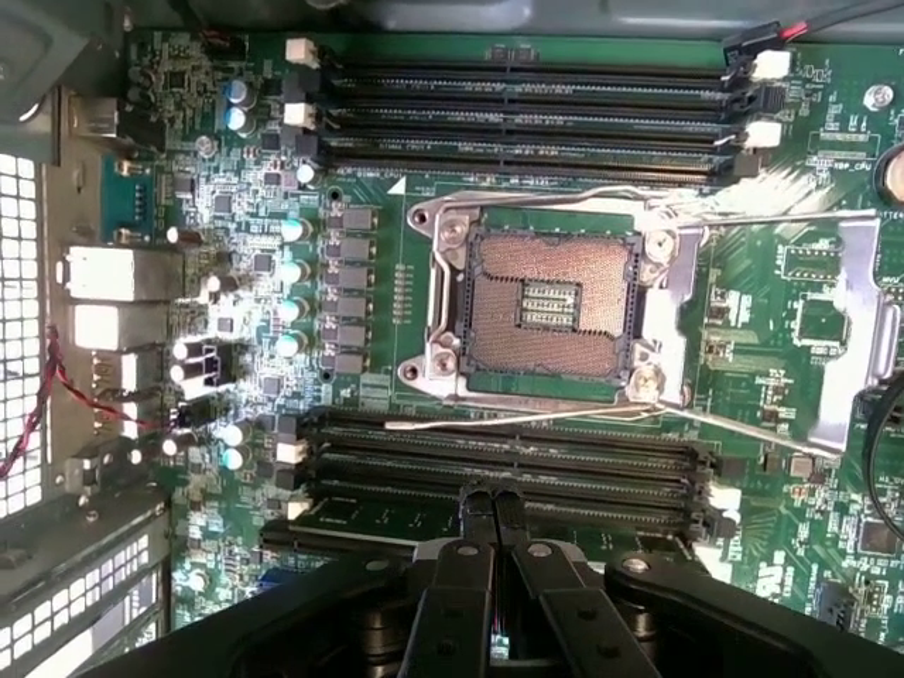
Q: distance between the empty processor socket at column 545, row 305 and the motherboard at column 791, row 317 (inches)?
A: My estimate is 3.2 inches.
Q: Width across the empty processor socket, please. (Unit: inches)
A: Looks like 2.3 inches.
